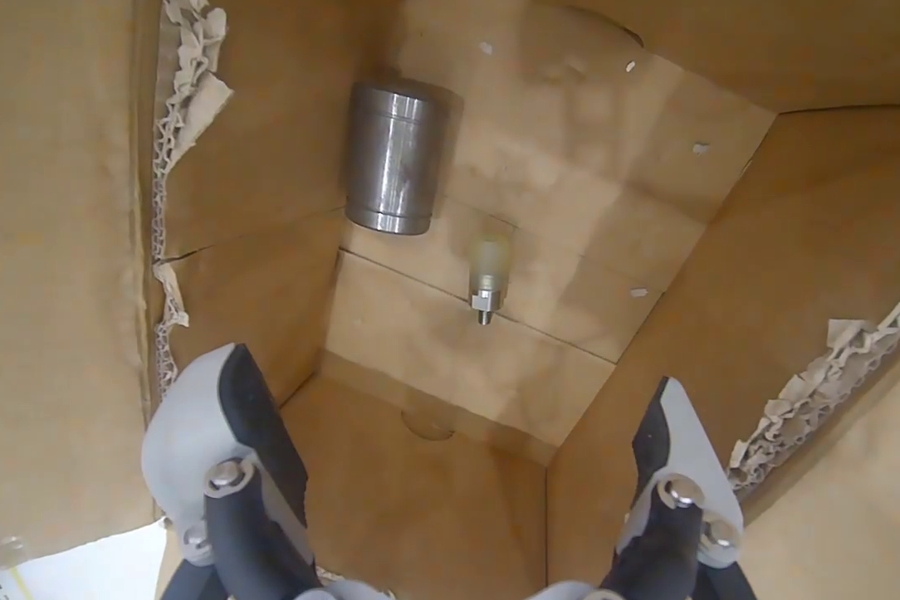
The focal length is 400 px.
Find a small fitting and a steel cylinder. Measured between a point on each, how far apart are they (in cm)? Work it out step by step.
Small fitting: pixel (489, 270), depth: about 25.9 cm
Steel cylinder: pixel (396, 157), depth: about 20.6 cm
Gap in the image plane: about 7.0 cm
Depth gap = 25.9 - 20.6 = 5.3 cm
Straight-line distance = sqrt(gap in the image plane^2 + depth gap^2) = sqrt(7.0^2 + 5.3^2) = 8.8 cm
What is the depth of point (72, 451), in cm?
15.2
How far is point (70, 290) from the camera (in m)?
0.123
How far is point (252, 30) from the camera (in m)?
0.128
